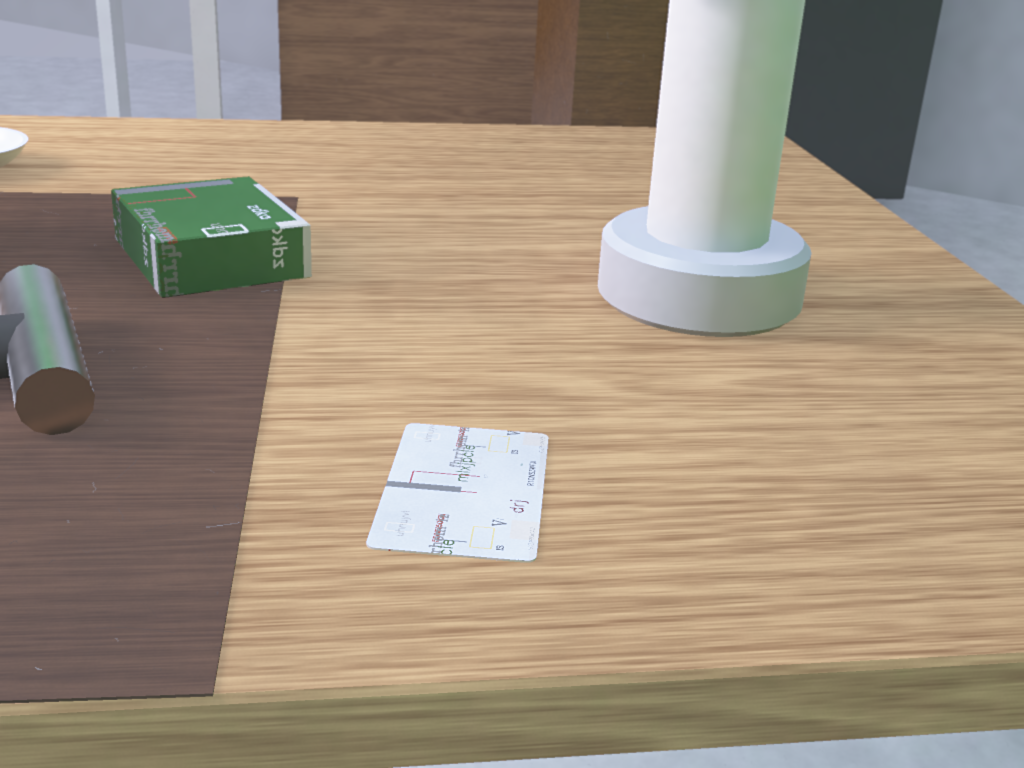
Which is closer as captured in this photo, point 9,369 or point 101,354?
point 9,369

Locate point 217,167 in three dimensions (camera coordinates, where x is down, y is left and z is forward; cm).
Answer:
(-13.9, 18.9, 75.6)

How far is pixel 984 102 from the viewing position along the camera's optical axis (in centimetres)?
343.6

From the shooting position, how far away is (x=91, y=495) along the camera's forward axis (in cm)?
39.0

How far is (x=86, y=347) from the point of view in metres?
0.495

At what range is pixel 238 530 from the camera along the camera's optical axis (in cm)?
37.5

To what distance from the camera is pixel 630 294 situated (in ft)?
1.800

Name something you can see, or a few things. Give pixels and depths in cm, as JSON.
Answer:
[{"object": "box", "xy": [210, 235], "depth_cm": 54.8}, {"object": "hammer", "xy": [42, 352], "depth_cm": 42.6}]

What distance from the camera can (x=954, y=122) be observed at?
11.475ft

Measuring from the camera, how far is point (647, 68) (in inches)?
84.03

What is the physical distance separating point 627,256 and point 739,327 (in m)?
0.061

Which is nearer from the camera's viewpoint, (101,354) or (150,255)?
(101,354)

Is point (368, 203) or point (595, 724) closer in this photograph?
point (595, 724)

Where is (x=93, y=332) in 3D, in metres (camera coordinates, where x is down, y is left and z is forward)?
(-0.022, 0.181, 0.509)

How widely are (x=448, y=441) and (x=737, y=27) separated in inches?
8.64

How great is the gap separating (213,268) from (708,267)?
230 millimetres

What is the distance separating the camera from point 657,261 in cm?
53.5

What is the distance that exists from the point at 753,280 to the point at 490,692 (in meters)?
0.274
